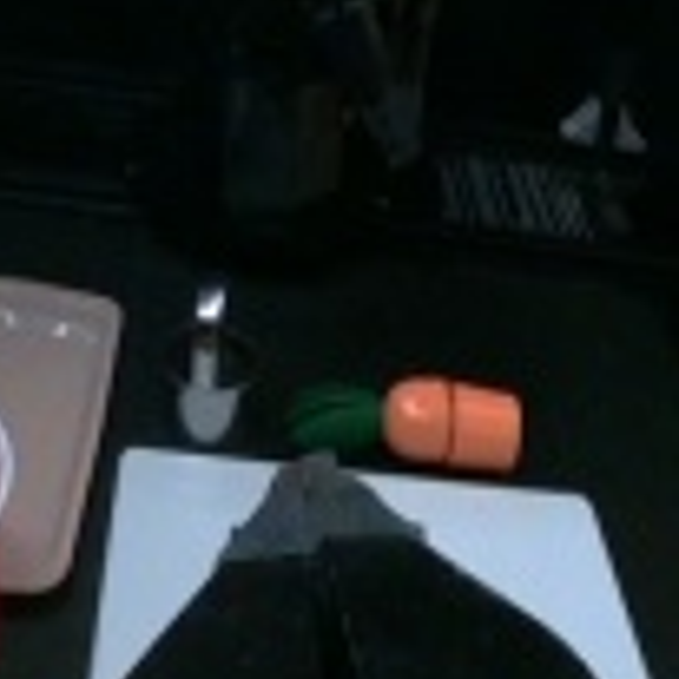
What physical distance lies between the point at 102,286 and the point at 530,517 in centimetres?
31.6

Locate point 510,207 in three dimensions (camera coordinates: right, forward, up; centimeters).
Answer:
(14.5, 89.6, 8.5)

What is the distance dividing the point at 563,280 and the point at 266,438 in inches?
11.38

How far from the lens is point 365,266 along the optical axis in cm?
77.0

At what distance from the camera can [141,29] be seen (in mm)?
943

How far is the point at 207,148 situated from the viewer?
0.809 meters

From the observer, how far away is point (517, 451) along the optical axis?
0.615m

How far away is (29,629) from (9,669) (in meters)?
0.022

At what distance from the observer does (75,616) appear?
0.500m

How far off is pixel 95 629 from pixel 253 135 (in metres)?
0.330

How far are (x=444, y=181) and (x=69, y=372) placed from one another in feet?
1.303

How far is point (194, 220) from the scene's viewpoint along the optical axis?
2.485ft

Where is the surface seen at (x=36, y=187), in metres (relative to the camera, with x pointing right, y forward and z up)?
(-0.233, 0.783, 0.087)

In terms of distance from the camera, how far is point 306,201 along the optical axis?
30.15 inches

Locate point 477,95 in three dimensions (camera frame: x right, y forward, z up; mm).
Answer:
(129, 987, 173)

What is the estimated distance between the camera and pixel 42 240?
74.5 centimetres

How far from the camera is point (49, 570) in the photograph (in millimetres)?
508
